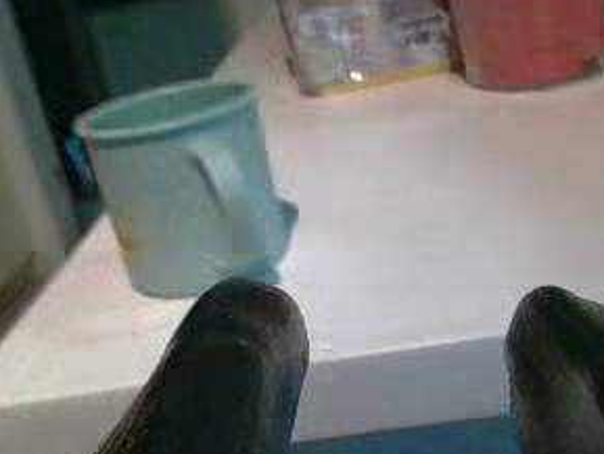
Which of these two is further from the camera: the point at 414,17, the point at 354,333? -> point at 414,17
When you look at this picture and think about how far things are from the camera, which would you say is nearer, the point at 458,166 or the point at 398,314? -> point at 398,314
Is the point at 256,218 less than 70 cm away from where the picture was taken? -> Yes
